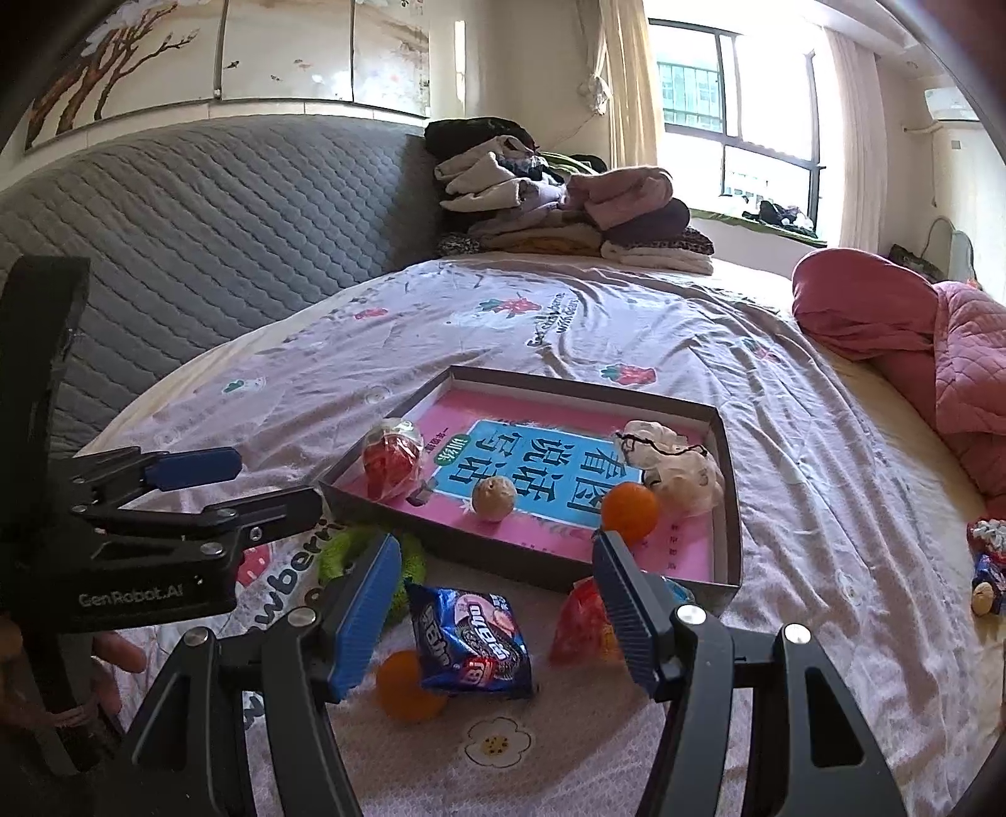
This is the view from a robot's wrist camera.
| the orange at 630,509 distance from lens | 24 centimeters |
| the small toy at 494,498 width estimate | 3 centimeters |
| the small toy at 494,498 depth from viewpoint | 26 centimeters |
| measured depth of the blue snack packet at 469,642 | 16 centimeters |
